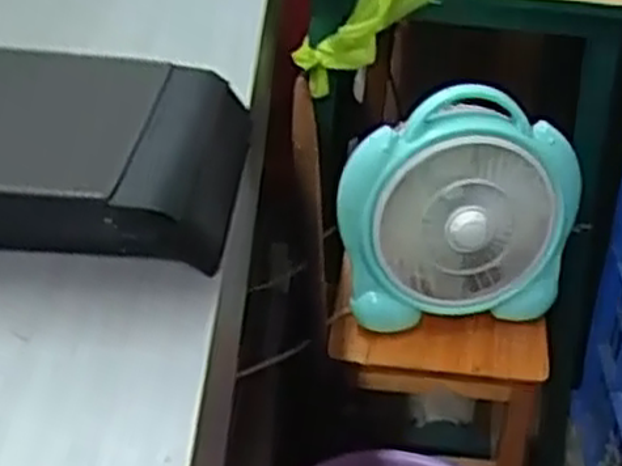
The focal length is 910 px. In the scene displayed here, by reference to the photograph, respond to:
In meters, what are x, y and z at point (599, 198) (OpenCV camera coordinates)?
(0.341, -0.041, 1.047)

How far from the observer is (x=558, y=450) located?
50.77 inches

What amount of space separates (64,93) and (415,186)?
35.7 centimetres

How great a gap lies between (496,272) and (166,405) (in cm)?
52.4

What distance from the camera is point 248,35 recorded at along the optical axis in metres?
1.003

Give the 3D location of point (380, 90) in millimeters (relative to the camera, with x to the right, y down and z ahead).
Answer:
(105, -211, 1355)

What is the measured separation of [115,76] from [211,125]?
0.220 feet

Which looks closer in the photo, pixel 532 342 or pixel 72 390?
pixel 72 390

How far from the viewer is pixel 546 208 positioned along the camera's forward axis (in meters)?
0.880

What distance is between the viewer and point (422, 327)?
91.1 cm

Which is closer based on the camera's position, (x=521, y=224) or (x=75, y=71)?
(x=75, y=71)

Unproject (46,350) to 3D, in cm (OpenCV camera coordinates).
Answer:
(-13.4, 6.0, 50.1)

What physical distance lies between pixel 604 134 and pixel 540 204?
0.557ft

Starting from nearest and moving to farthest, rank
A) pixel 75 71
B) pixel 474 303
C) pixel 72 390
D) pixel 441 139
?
pixel 72 390 < pixel 75 71 < pixel 441 139 < pixel 474 303

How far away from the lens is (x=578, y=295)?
1.132 m

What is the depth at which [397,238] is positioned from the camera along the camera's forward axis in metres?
0.893

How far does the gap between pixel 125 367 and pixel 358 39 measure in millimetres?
480

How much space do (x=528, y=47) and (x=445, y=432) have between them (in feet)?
1.821

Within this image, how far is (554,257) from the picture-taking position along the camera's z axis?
906mm

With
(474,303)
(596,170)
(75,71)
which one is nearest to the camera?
(75,71)

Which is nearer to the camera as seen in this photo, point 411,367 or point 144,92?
point 144,92

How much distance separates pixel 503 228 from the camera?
34.88 inches

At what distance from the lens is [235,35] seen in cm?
102.8
